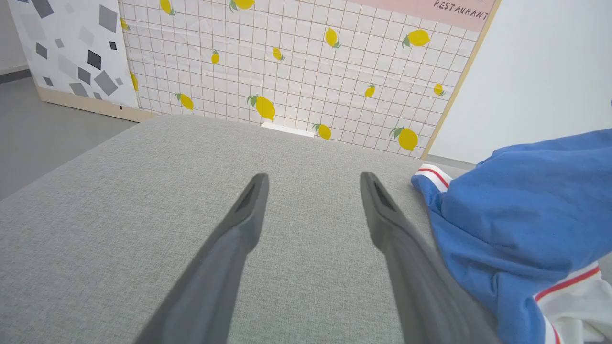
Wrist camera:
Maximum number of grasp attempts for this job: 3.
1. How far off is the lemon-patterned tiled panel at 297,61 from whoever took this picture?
85.3 cm
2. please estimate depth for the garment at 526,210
21.4 cm
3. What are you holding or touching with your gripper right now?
I am not holding or touching anything; there is nothing between my fingers.
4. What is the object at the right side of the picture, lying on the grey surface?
It is a blue piece of fabric with white and red striped edges, which looks like a garment.
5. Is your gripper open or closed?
It is open.
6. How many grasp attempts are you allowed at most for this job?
I am allowed at most 3 grasp attempts.
